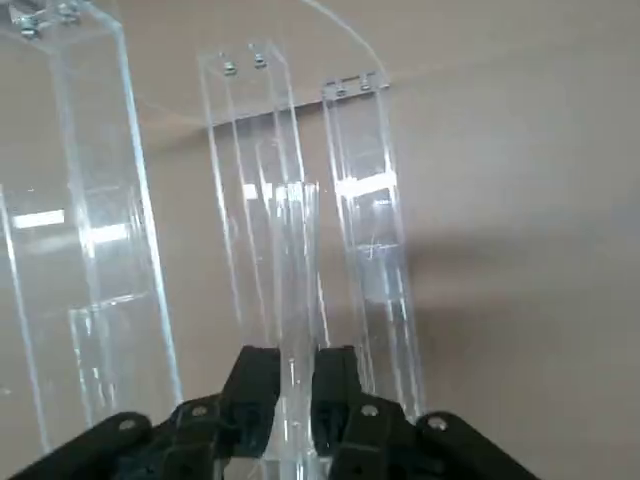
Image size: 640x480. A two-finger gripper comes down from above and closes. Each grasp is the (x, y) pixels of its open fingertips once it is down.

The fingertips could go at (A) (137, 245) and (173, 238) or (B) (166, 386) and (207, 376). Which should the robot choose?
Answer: A

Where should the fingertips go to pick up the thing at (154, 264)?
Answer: [[136, 247], [175, 236]]

